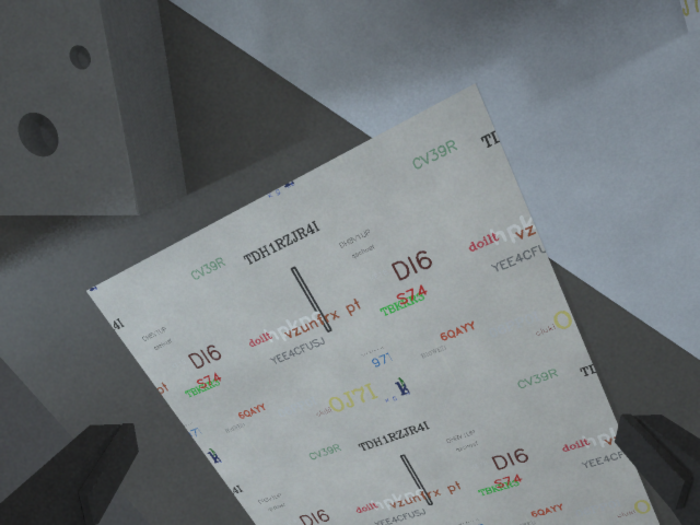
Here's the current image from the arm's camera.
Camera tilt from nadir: 21 degrees
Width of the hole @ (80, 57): 0.008m
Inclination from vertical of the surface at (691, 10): 0 degrees
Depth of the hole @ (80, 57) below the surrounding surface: 0.004m
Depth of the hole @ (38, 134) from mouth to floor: 0.011m
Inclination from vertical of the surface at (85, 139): 90 degrees
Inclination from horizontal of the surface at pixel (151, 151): 90 degrees
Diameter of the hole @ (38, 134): 0.016m
